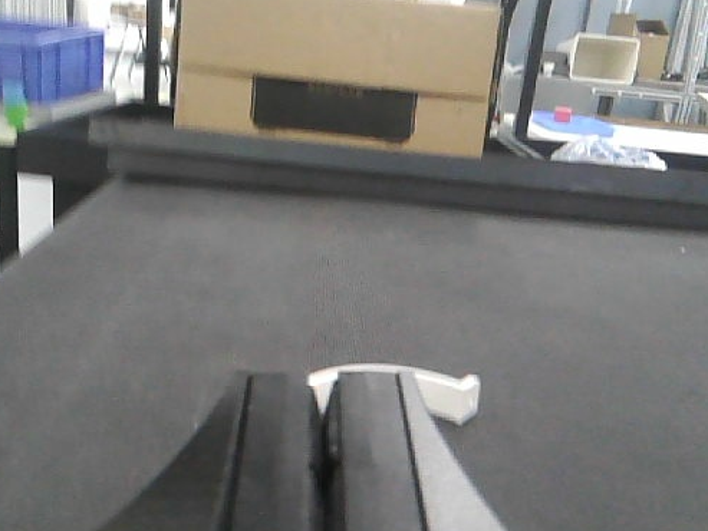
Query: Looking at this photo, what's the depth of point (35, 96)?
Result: 1543 mm
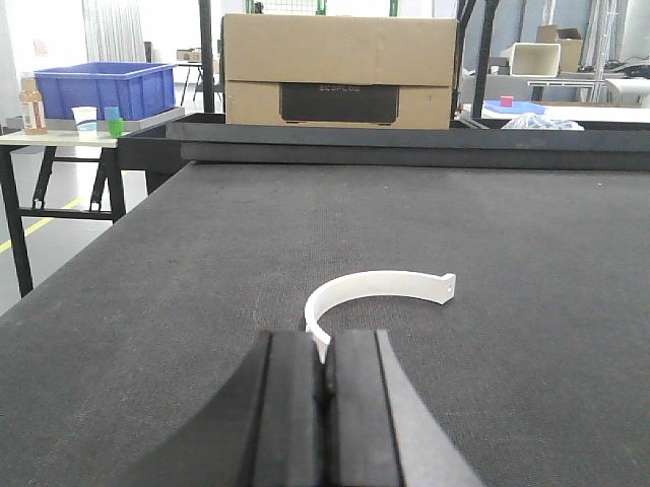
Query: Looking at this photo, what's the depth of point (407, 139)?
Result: 1020 mm
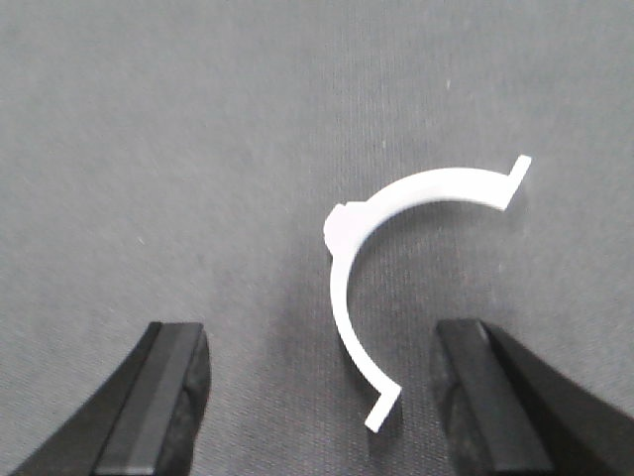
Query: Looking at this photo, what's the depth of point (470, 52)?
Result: 309 mm
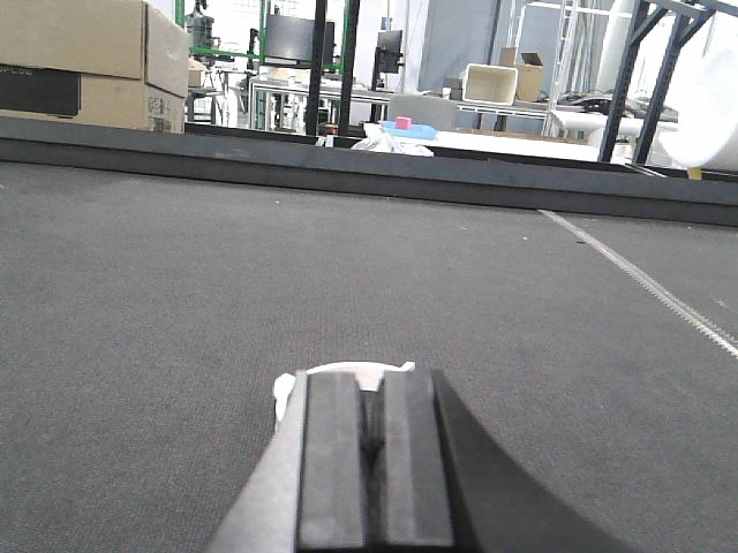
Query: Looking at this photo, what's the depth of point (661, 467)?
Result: 371 mm
